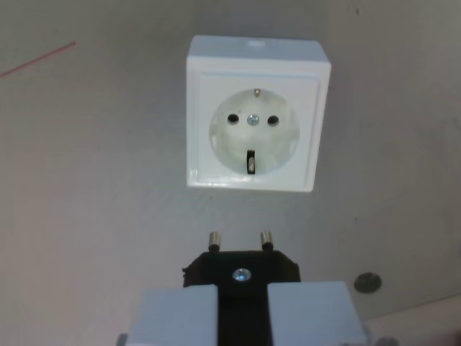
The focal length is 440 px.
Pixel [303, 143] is 54 mm above the table.
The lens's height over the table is 231 mm.
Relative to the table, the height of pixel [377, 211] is 0 mm.
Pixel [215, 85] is 51 mm above the table.
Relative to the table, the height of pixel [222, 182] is 51 mm.
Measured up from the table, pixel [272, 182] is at 51 mm.
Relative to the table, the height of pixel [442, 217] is 0 mm.
